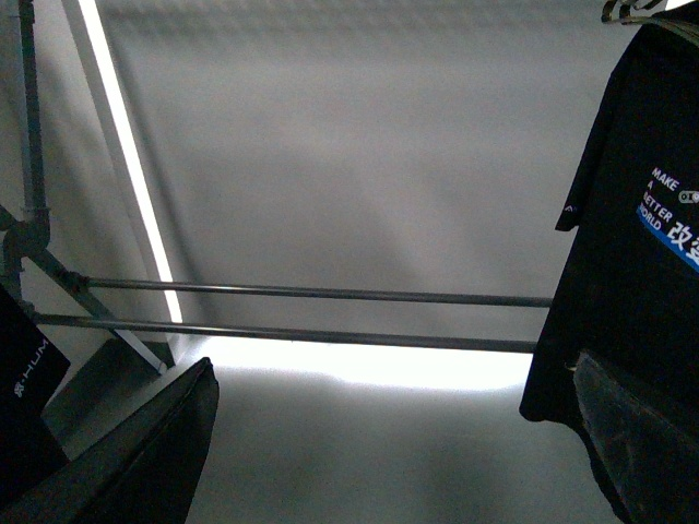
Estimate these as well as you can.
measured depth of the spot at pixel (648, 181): 62.1 cm
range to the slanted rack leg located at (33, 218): 95.3 cm
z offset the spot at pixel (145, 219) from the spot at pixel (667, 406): 126.2 cm
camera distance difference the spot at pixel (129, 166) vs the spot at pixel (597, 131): 57.9 cm
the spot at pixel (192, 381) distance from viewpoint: 8.8 cm
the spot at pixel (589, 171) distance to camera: 68.9 cm
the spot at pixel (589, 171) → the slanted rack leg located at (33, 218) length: 111.5 cm
